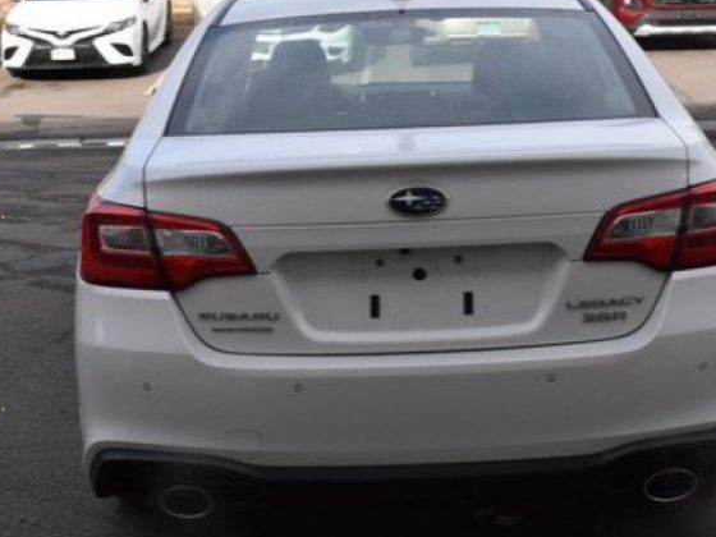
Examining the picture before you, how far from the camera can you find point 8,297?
7728 mm

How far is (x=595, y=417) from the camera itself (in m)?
3.69

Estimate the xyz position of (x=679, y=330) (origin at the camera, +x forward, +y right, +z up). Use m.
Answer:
(3.72, 0.83, -0.16)

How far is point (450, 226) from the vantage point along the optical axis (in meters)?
3.65

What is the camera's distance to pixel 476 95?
436cm

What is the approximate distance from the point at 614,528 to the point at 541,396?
114cm

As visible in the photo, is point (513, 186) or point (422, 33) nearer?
point (513, 186)

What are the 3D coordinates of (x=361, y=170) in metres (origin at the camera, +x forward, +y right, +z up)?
(3.66, 0.01, 0.25)

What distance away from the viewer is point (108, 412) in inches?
150

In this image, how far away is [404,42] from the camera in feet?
15.3

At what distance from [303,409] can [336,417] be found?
0.28 feet

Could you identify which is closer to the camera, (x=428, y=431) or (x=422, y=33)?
(x=428, y=431)

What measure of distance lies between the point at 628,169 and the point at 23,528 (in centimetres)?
232

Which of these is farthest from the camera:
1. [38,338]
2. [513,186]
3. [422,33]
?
[38,338]

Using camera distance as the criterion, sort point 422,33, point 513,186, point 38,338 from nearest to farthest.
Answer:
point 513,186 → point 422,33 → point 38,338

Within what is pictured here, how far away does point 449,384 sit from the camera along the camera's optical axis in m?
3.65

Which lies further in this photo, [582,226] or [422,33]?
[422,33]

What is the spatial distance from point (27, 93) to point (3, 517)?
13636 mm

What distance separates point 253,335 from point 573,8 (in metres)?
1.82

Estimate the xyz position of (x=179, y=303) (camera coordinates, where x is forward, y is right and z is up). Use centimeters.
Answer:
(374, -46, -9)

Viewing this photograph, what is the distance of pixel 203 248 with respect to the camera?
3708 mm

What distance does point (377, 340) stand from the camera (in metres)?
3.69

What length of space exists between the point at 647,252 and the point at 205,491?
1.31 m
